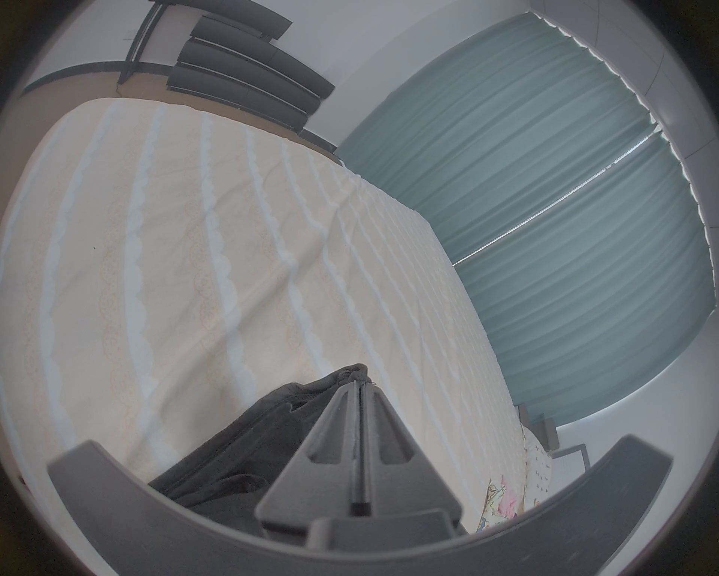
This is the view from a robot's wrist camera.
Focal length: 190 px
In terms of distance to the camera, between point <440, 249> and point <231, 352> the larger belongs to point <440, 249>.
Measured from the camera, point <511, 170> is 1.061 metres away.
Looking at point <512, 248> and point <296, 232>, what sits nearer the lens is point <296, 232>.
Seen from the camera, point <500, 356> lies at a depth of 1.256 metres.
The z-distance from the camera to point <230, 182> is 0.204 metres.
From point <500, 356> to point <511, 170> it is 1.409 metres.
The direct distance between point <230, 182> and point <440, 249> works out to 1.037 metres.
